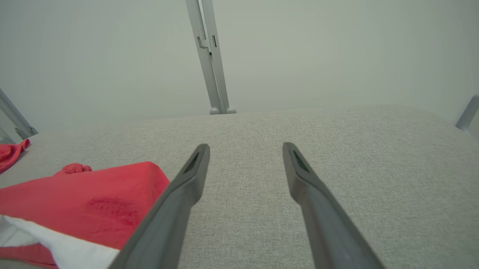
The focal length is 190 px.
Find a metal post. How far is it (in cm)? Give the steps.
Pixel: (206, 55)
Endpoints: (199, 59), (220, 54)
Size in pixels = √((220 − 199)² + (59 − 54)²) = 22 px
Actual size ≈ 7.7 cm
Depth = focal length × actual size ÷ size in pixels = 190 × 7.7 ÷ 22 = 66.5 cm
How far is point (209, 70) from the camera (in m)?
0.662
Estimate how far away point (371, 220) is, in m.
0.192
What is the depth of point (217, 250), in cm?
18.7
